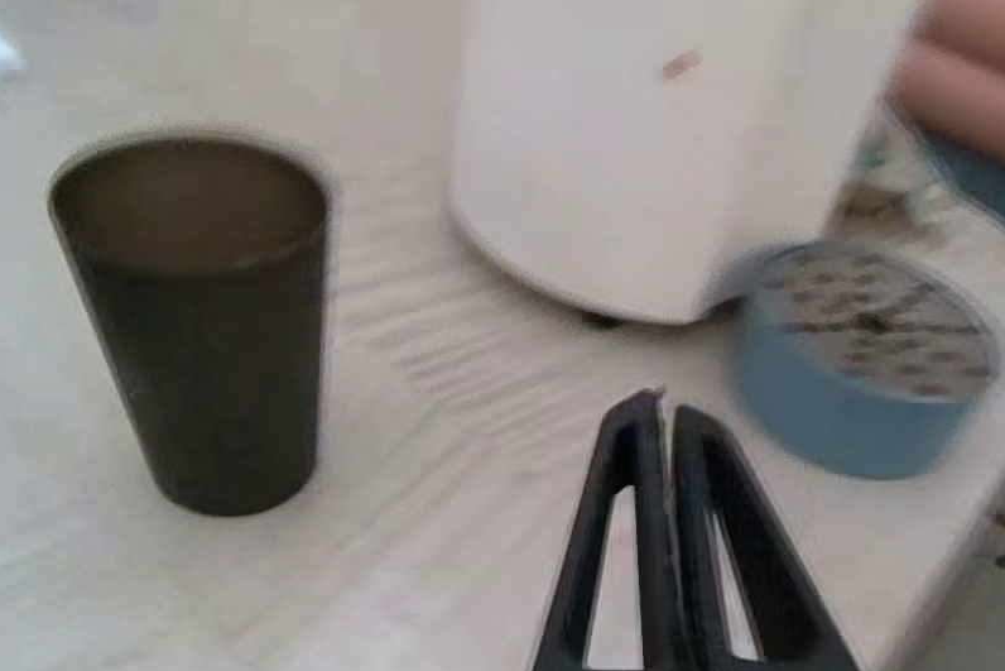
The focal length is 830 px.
Let me know the length of the cup. A rough figure will do.
130 millimetres
